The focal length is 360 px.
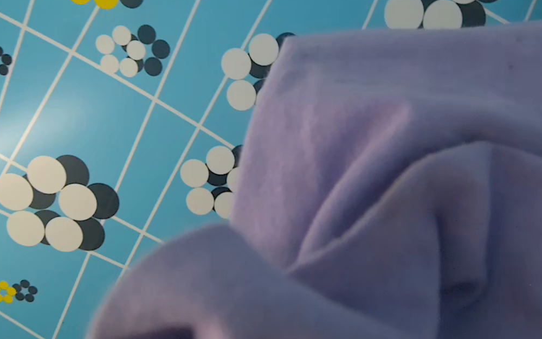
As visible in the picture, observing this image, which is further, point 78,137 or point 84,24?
point 78,137

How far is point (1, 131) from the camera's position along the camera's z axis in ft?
1.50

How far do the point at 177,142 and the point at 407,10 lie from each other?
0.31 m

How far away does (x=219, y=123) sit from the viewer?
44.6 centimetres

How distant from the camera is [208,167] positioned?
46.9cm

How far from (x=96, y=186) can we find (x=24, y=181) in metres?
0.09

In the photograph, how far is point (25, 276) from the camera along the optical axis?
0.53 metres

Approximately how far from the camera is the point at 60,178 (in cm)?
47.8

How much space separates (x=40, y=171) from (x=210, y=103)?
0.22m

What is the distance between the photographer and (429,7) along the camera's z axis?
1.262 feet

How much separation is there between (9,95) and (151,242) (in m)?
0.23

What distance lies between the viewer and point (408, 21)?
392 millimetres

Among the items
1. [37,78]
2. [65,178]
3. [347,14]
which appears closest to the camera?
[347,14]

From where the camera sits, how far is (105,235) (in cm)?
50.7

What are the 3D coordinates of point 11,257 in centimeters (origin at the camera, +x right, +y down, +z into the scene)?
(-32.8, 9.8, 52.4)

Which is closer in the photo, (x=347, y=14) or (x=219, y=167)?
(x=347, y=14)

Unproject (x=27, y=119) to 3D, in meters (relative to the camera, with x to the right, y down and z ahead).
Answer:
(-0.283, -0.060, 0.451)

